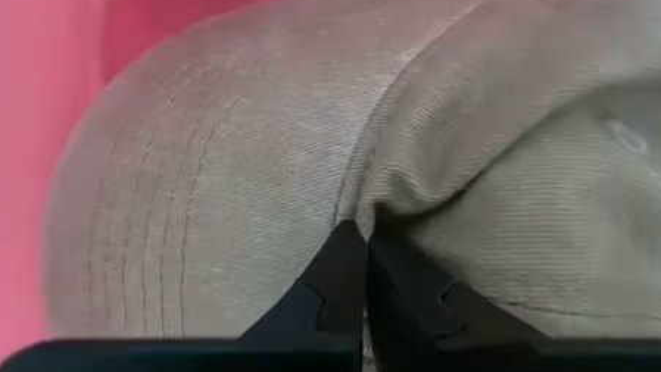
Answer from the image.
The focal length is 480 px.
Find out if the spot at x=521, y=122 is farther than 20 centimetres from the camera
nope
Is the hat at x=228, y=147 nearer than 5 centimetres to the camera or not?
nope
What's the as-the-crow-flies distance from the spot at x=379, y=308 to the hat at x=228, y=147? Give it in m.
0.054 metres
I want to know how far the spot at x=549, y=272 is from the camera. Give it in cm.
10.7 centimetres
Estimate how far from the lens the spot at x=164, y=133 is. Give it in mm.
118 millimetres
